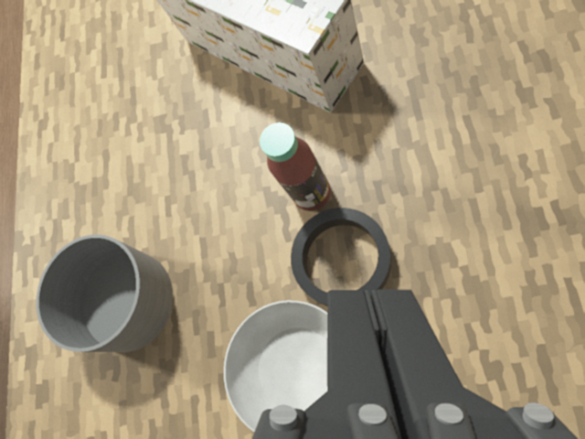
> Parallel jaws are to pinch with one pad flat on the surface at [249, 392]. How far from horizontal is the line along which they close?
Approximately 44°
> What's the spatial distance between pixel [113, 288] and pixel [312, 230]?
Approximately 24 cm
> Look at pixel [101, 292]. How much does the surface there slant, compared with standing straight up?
Approximately 90°
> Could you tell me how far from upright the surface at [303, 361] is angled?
Approximately 90°
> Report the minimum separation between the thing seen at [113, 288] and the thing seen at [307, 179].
Approximately 16 cm
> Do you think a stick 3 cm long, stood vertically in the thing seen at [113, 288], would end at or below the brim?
Yes
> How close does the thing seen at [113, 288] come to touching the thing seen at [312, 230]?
Approximately 14 cm
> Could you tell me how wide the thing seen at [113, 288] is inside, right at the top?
Approximately 11 cm
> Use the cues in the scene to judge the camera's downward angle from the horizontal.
Approximately 68°
